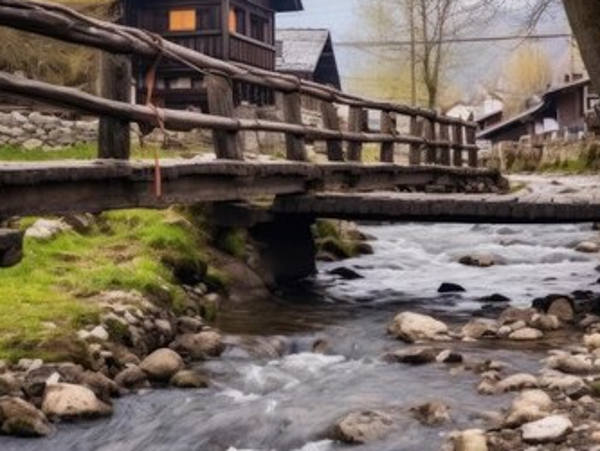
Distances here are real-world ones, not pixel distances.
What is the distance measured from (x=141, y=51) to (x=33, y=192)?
1.58 m

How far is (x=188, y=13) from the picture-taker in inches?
1167

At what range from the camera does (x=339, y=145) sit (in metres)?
12.7

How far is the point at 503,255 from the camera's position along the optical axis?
15.8m

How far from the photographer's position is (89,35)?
5724mm

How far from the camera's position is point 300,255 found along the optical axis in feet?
41.7

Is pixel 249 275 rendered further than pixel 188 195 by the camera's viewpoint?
Yes

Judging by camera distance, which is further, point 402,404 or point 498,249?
point 498,249

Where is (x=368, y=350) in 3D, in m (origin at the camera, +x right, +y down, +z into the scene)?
(0.61, 1.13, 8.36)

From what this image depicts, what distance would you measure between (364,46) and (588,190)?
28.1m

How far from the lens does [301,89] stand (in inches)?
430

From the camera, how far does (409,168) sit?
15.9 meters

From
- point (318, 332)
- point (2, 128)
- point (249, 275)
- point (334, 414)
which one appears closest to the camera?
point (334, 414)

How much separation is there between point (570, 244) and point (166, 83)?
53.2 ft

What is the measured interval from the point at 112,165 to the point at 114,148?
0.29 metres

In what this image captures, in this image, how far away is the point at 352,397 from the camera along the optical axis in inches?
263

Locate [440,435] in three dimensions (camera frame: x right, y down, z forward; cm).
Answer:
(84, 125, 556)

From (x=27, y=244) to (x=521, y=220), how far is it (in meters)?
5.52

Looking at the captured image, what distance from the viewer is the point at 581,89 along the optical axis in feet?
148

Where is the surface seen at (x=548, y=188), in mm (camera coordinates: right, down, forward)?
(6258, -929, 23664)

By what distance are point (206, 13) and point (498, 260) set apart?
17.3 m

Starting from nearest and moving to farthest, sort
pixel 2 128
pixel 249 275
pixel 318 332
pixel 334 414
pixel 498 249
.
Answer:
pixel 334 414
pixel 318 332
pixel 249 275
pixel 498 249
pixel 2 128

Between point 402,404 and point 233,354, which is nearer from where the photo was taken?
point 402,404
